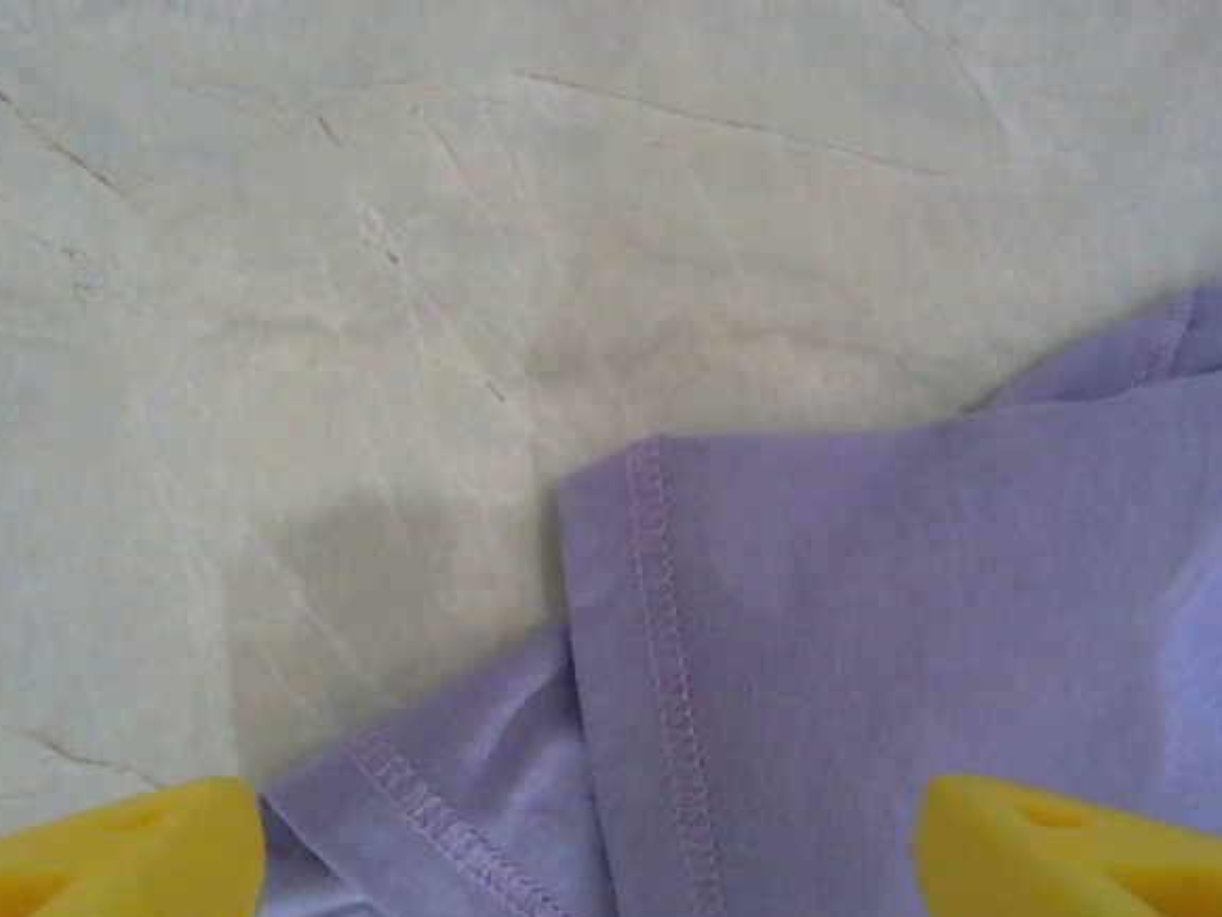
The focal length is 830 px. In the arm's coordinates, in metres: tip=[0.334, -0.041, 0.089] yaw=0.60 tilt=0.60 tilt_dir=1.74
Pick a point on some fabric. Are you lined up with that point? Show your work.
Fabric: at (656, 812)
Spot straight below the gripper: (489, 725)
Error right in the picture ≈ 0.031 m
Error up in the picture ≈ -0.018 m
Picture right, in the arm's axes = (cos(yaw), sin(yaw)) = (cos(0.60), sin(0.60)) = (0.825, 0.565)
Picture up, in the arm's axes = (-sin(yaw), cos(yaw)) = (-0.565, 0.825)
Move = error right × picture right + error up × picture up = 0.031 × (0.825, 0.565) + (-0.018) × (-0.565, 0.825) = (0.036, 0.003) m
Goal = tip + move = (0.334, -0.041) + (0.036, 0.003) = (0.370, -0.038) m
Length of the move = √(0.036² + 0.003²) = 0.036 m
Lined up (within 0.02 m)? 0.036 ≥ 0.02, so no
